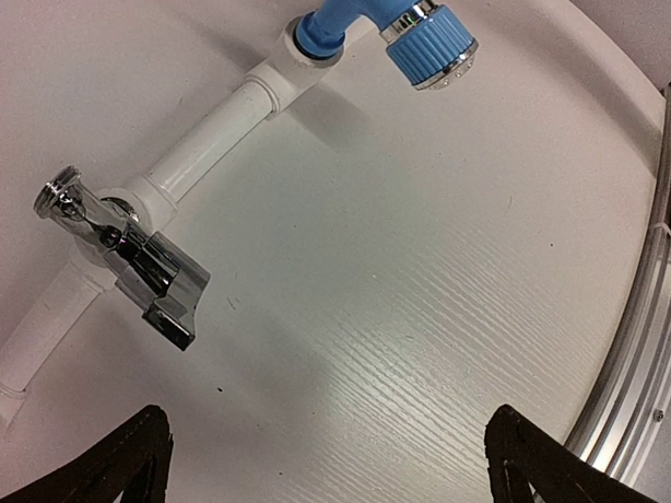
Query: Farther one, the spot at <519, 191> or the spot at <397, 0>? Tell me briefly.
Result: The spot at <519, 191>, by depth.
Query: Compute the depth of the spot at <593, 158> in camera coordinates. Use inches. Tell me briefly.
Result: 11.4 inches from the camera.
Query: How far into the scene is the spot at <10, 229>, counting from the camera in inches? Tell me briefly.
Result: It's about 7.5 inches away.
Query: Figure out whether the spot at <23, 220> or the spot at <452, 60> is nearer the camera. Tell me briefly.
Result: The spot at <452, 60>, by the look of it.
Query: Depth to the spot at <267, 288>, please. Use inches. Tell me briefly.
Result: I'd say 8.4 inches.
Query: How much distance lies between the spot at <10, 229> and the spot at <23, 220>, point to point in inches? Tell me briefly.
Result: Roughly 0.5 inches.
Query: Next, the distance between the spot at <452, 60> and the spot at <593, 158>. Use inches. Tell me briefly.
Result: Somewhere around 9.7 inches.
